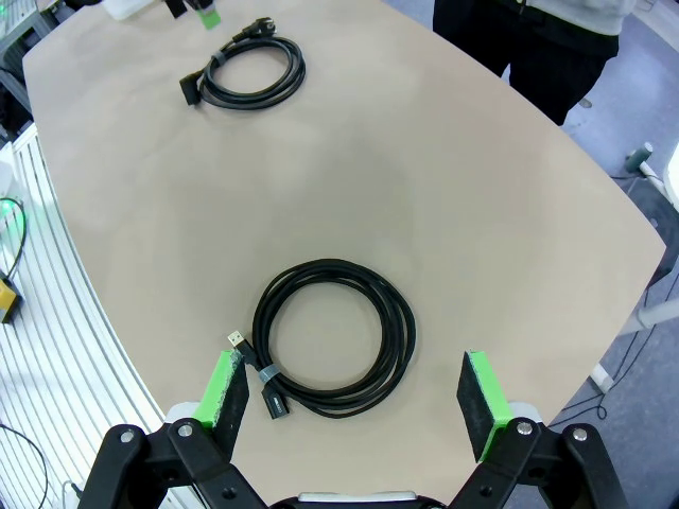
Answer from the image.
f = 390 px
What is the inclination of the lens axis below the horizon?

71 deg

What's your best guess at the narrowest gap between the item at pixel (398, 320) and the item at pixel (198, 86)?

22 cm

